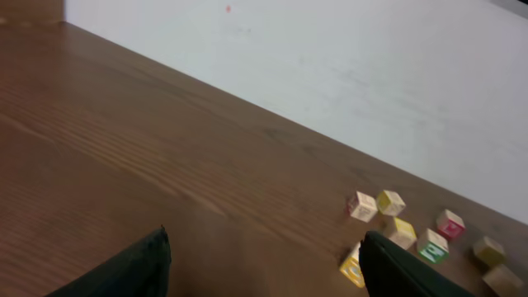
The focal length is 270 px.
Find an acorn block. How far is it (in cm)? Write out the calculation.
Location: (391, 205)
Edge pixels: (381, 212), (398, 195)
Apparent size = √((398 − 381)² + (212 − 195)²) = 24 px
Actual size ≈ 4.1 cm
Depth = focal length × actual size / apparent size = 270 × 4.1 / 24 = 46.1 cm
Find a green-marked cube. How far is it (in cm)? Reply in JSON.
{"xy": [433, 250], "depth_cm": 38.4}
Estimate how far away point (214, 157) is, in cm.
40.4
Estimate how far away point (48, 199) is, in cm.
25.7
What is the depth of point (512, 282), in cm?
39.8
